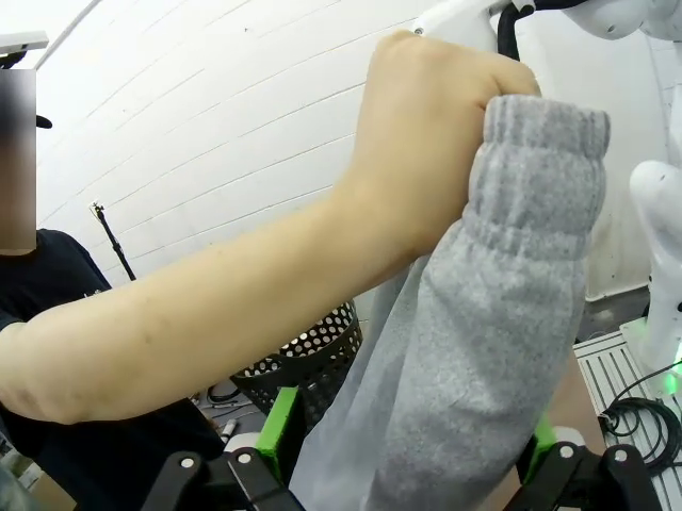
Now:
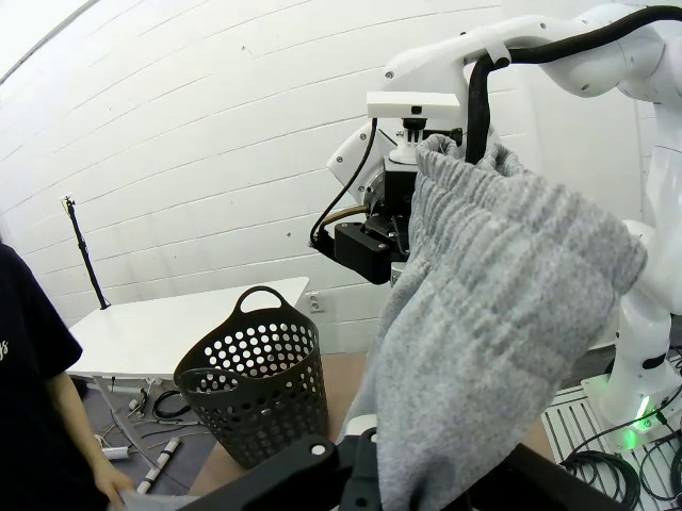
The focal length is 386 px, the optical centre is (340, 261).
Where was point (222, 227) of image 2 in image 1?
[253, 207]
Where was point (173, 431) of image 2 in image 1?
[229, 414]
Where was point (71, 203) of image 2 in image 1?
[100, 209]
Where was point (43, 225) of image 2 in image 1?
[76, 232]
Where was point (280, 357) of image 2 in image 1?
[322, 331]
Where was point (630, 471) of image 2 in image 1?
[671, 416]
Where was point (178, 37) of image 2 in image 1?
[179, 30]
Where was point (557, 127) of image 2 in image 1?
[573, 68]
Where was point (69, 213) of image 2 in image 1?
[99, 218]
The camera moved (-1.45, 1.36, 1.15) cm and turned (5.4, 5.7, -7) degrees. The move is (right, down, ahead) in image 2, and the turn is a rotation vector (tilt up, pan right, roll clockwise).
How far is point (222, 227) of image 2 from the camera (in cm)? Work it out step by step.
Match in image 1: (253, 207)
Lens distortion: small
Without the rotation = (253, 207) rotated by (-5.4, -5.7, 7) degrees = (218, 230)
Shift in x = 218 − 222 = -4 px, too small to triangulate
Estimated depth ≈ 181.4 cm
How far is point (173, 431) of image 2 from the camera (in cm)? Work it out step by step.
Match in image 1: (229, 414)
Lens distortion: too large to triangulate
Estimated depth ≈ 203.1 cm
